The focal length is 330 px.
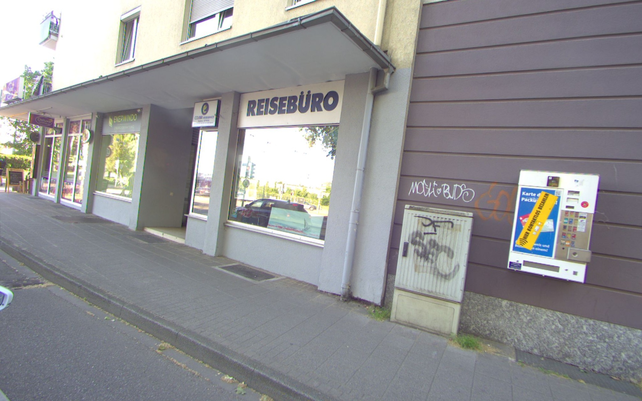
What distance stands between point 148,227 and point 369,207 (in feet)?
22.0

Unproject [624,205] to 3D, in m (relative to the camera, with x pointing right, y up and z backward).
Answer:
(3.00, 0.04, -3.29)

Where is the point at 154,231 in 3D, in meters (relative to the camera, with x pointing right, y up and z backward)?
(-4.19, -0.53, -8.24)

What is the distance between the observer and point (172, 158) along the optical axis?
355 inches

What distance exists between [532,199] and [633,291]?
1.23 m

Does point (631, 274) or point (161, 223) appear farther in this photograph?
point (161, 223)

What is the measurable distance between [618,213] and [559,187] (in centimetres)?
66

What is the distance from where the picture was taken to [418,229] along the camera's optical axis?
3896 millimetres

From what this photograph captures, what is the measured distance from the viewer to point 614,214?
333 cm

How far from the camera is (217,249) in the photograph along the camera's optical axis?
646cm

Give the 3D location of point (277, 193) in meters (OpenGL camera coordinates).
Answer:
(-1.41, 0.48, -10.24)

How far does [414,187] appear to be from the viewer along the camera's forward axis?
14.0 ft

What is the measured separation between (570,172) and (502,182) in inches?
25.1

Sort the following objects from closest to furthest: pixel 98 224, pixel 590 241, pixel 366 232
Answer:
pixel 590 241, pixel 366 232, pixel 98 224

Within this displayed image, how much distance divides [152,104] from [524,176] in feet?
27.4

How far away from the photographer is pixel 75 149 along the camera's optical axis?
41.5ft

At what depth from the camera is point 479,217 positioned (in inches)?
152

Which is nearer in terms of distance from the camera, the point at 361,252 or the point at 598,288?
the point at 598,288

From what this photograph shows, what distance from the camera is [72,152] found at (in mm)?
12643

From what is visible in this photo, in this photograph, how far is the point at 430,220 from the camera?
380 centimetres

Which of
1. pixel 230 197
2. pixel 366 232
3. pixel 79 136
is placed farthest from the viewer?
pixel 79 136

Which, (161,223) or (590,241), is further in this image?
(161,223)

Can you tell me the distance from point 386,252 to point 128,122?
8.69 meters
